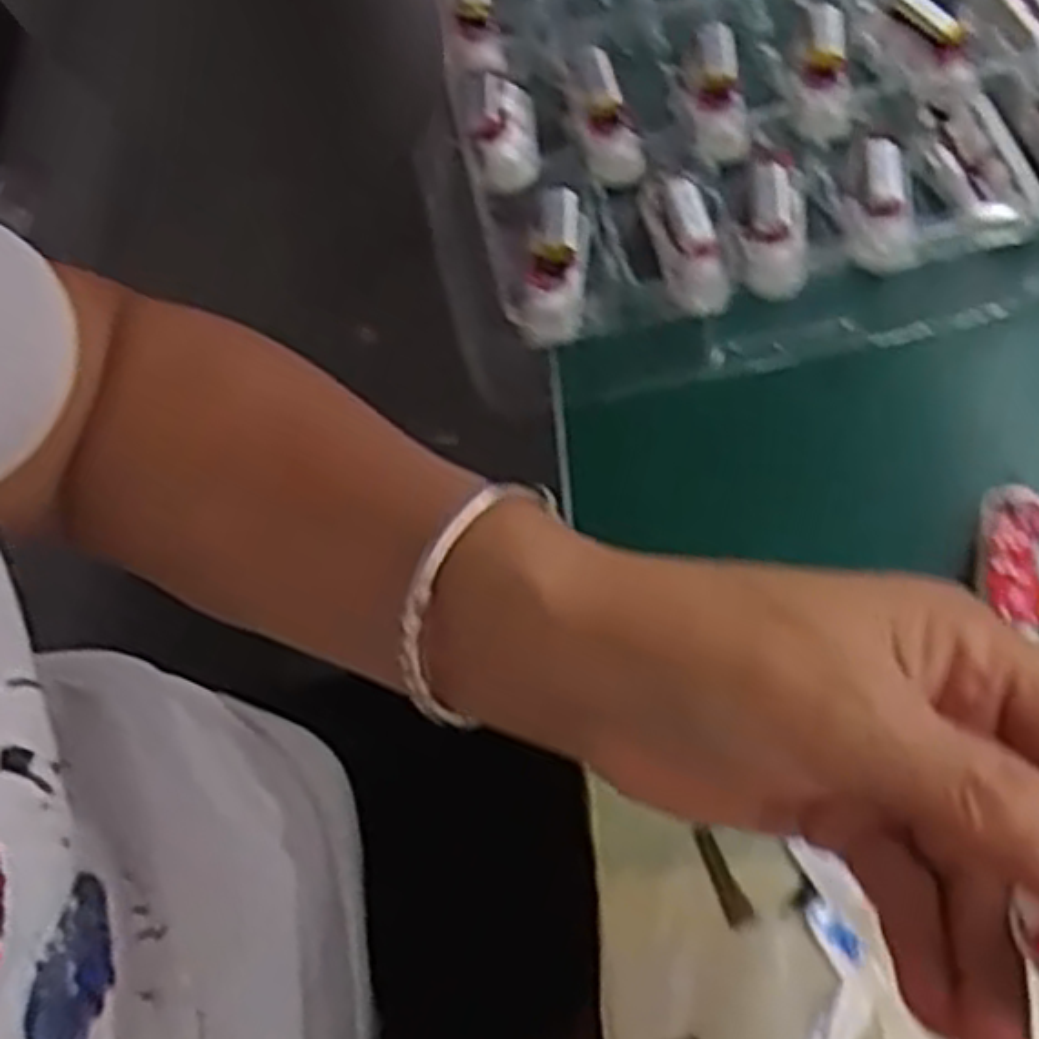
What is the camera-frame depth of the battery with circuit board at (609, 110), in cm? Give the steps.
Opposite edges: (580, 49), (629, 188)
True size across the view ≈ 5.9 cm
Apparent size = √((629 − 580)² + (188 − 49)²) = 147 px
Focal length ≈ 1210 px
Depth = focal length × true size / apparent size = 1210 × 5.9 / 147 = 48.6 cm
